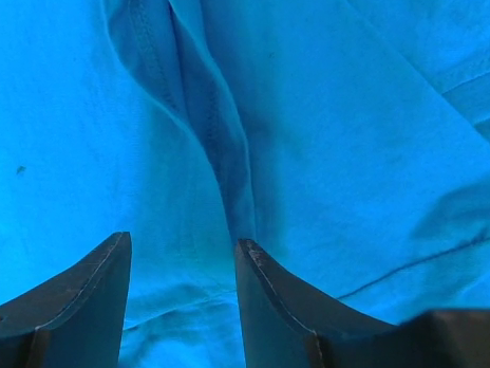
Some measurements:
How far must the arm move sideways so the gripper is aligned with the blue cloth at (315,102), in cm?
5.1 to the right

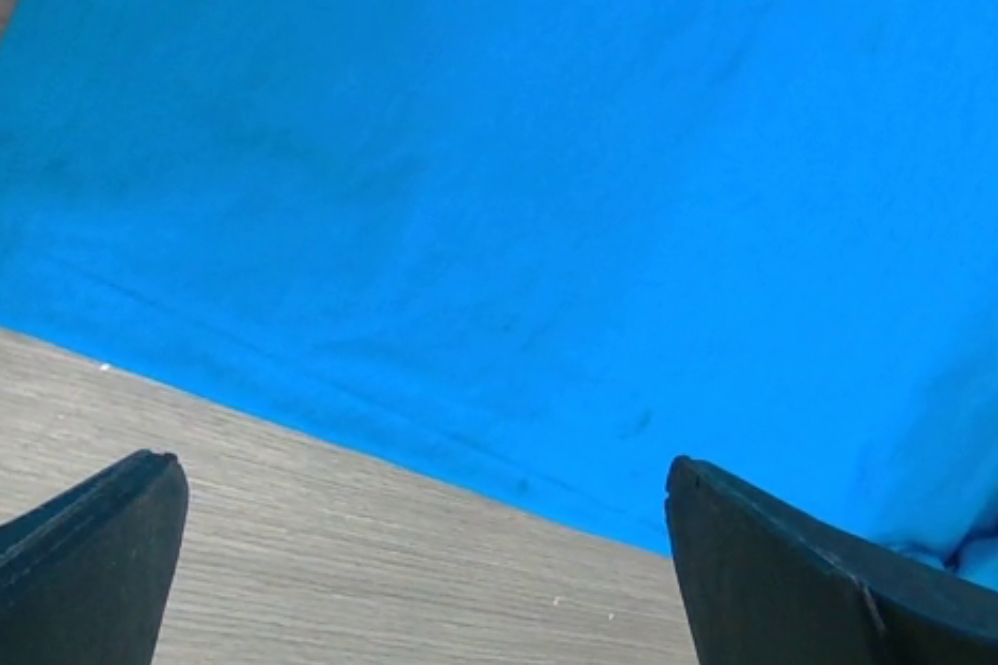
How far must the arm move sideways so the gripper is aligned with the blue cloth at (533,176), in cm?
3.3 to the right

